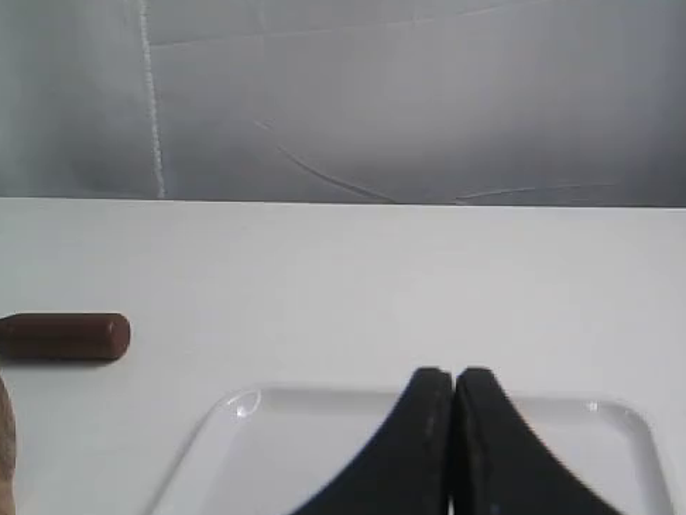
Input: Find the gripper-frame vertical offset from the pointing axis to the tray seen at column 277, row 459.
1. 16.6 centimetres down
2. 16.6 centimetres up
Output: 1.
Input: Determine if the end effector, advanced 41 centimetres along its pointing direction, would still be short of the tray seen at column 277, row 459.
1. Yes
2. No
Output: 2.
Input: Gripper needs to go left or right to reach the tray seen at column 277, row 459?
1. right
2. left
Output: 2.
